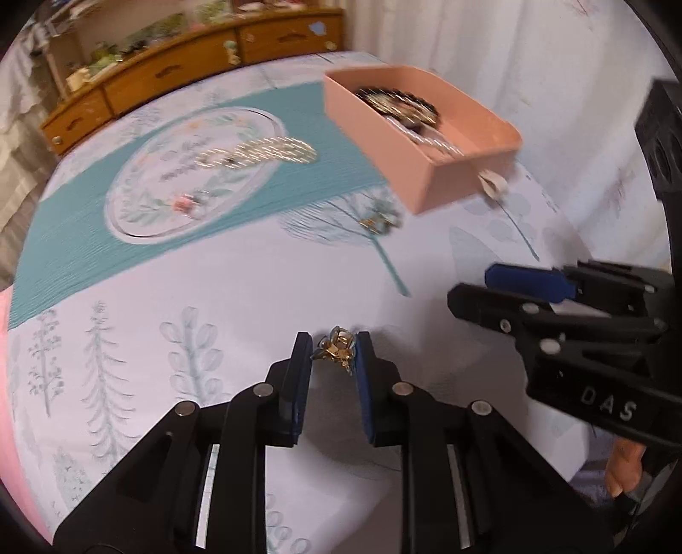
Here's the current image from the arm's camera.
How far is the pink tray from where the picture was taken? Use inches. If it isn't there, say none.
Answer:
5.8 in
depth of the cloth-covered table at (239, 298)
Use inches. If it isn't there, say none.
Answer:
5.8 in
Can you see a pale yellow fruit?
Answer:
no
Pixel (285, 65) is it farther from camera than the small gold earring at (337, 350)? If it isn't there, say none.
Answer:
yes
